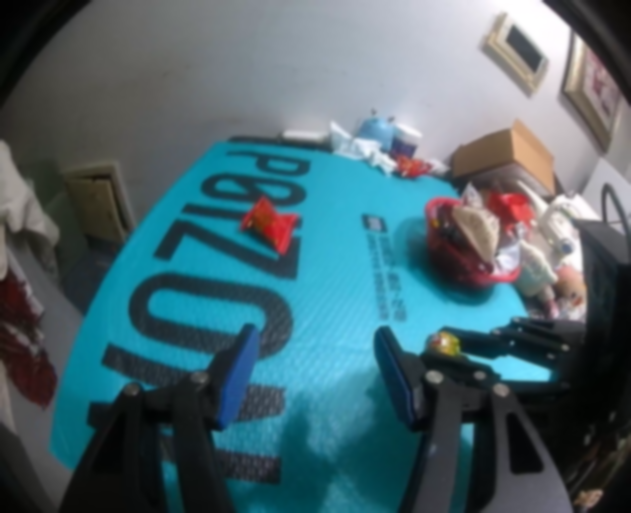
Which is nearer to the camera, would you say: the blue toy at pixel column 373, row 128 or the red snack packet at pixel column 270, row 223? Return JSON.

{"answer": "red snack packet"}

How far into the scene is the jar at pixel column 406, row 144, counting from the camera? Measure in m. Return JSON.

{"answer_m": 0.509}

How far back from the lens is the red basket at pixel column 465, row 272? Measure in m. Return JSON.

{"answer_m": 0.268}

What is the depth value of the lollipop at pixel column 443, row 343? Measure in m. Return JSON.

{"answer_m": 0.146}

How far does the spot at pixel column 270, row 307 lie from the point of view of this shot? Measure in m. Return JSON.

{"answer_m": 0.232}

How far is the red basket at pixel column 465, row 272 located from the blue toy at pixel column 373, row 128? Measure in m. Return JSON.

{"answer_m": 0.395}

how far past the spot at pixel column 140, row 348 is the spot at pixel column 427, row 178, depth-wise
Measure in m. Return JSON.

{"answer_m": 0.356}

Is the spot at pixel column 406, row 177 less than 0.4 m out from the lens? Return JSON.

{"answer": false}

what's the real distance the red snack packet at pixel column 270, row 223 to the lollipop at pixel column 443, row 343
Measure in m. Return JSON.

{"answer_m": 0.217}

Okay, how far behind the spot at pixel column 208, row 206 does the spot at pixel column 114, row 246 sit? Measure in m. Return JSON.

{"answer_m": 0.486}

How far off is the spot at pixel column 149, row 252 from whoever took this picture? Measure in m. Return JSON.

{"answer_m": 0.240}

